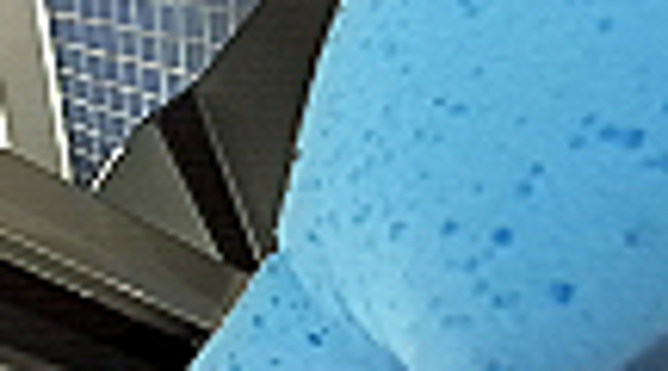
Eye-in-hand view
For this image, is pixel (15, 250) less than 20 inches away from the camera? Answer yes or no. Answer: yes
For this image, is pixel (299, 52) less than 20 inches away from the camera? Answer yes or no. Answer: yes
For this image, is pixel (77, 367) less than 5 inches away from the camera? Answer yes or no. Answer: no
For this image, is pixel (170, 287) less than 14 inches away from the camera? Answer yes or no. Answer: yes
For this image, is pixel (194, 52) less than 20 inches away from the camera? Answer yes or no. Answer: no
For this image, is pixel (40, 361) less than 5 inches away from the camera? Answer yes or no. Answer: no
